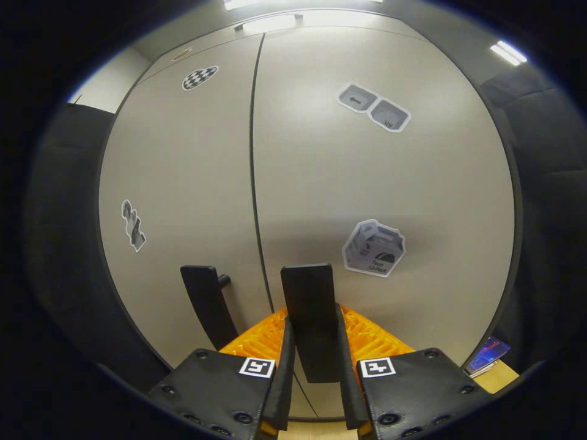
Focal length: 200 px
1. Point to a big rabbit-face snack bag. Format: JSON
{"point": null}
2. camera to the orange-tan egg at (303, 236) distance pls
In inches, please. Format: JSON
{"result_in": null}
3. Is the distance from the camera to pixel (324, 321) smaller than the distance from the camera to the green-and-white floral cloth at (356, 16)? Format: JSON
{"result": null}
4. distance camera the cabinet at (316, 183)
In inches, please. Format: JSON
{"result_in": 5.4}
